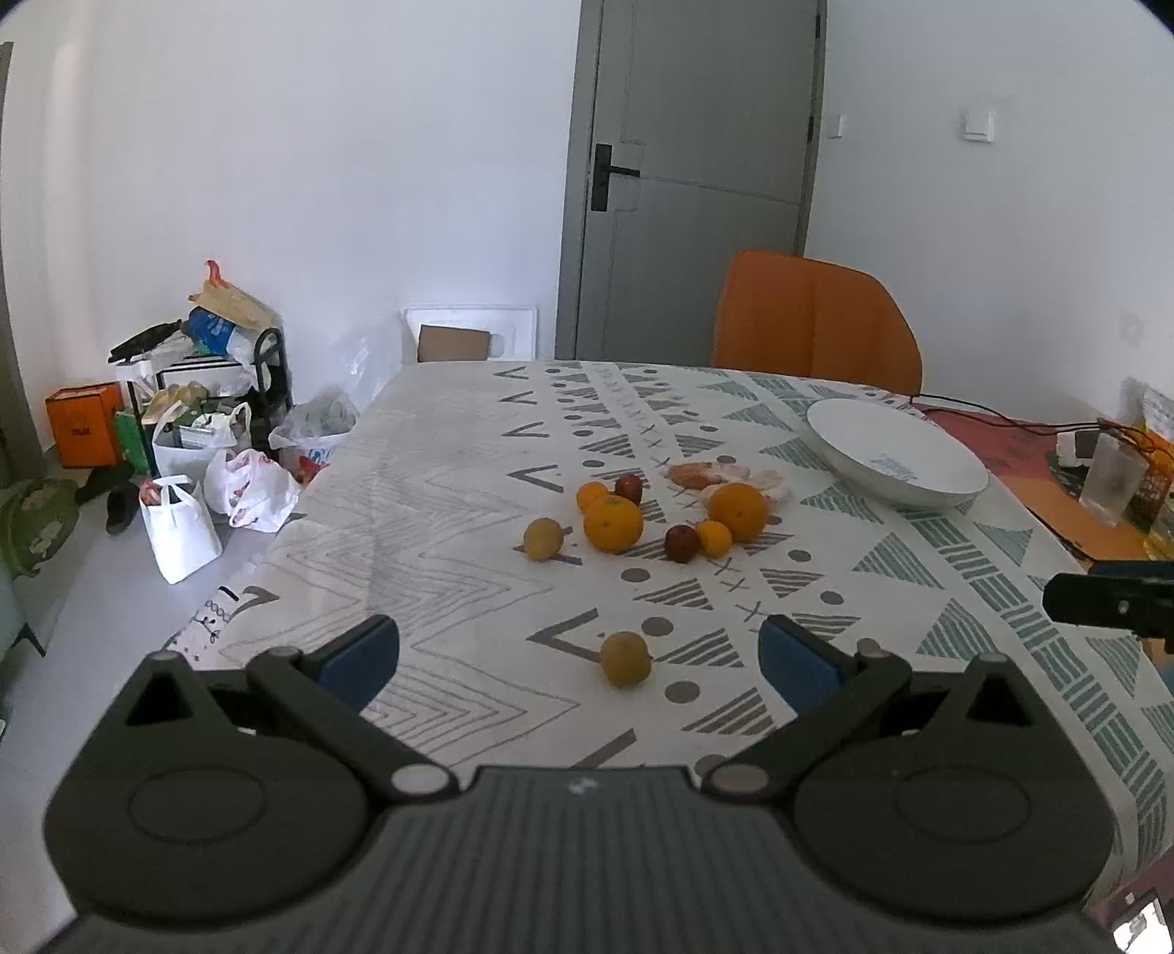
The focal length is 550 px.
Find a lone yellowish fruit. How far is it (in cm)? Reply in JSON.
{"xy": [626, 659], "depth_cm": 26.5}
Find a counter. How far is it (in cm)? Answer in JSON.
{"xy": [412, 514], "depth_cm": 38.4}
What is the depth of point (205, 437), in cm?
142.4
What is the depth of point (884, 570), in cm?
36.6
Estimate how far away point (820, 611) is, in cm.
32.5
